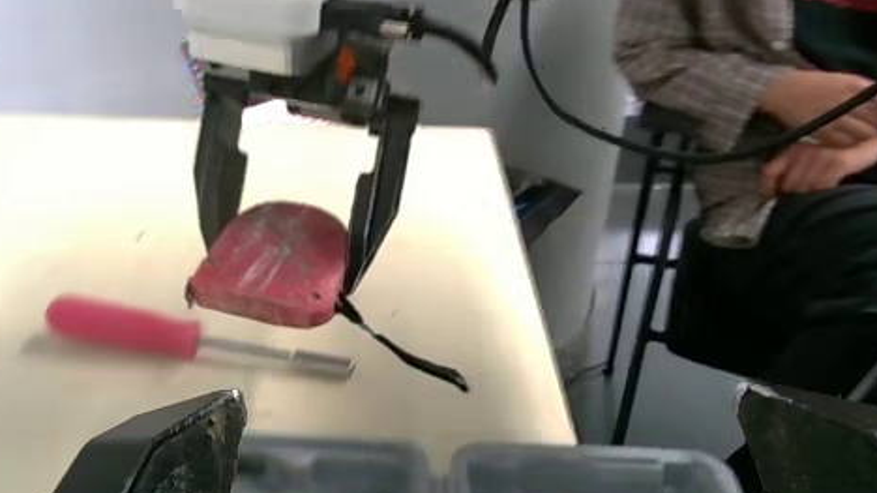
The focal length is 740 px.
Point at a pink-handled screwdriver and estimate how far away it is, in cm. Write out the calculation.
Position in the image: (98, 321)
Opposite edges: (47, 311), (349, 376)
Span in the image = sqrt((349 - 47)^2 + (376 - 311)^2) = 309 px
Actual span ≈ 17.1 cm
Depth = focal length * actual span / span in the image = 740 * 17.1 / 309 = 41.0 cm
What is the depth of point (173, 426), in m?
0.081
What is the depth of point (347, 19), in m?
0.242
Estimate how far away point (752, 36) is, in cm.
93.1
